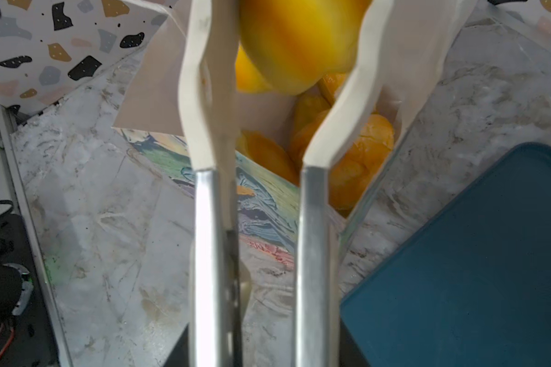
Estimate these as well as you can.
Q: What lateral offset do the fingertips have to make up to be aligned with the flat dark-teal tray at (x=499, y=302)? (Unit: mm)
A: 229 mm right, approximately.
Q: What forward advance puts the fingertips level with the flat dark-teal tray at (x=499, y=302)? (Unit: mm)
A: Estimated 149 mm.
